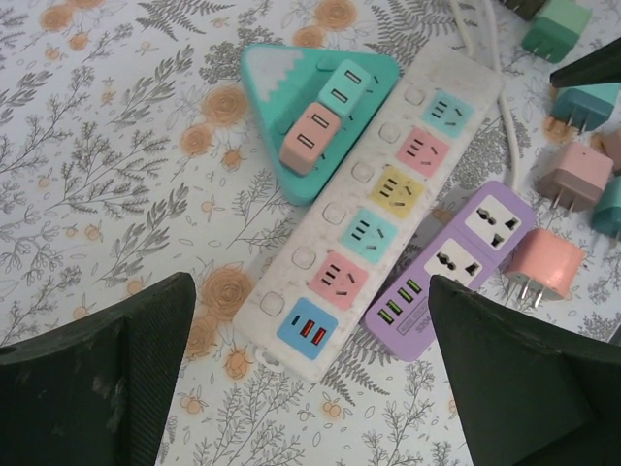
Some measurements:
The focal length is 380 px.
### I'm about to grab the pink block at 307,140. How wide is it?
around 1.1 in

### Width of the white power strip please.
around 3.0 in

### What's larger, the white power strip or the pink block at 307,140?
the white power strip

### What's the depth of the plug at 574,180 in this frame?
around 12.1 in

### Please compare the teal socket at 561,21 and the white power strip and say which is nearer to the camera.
the white power strip

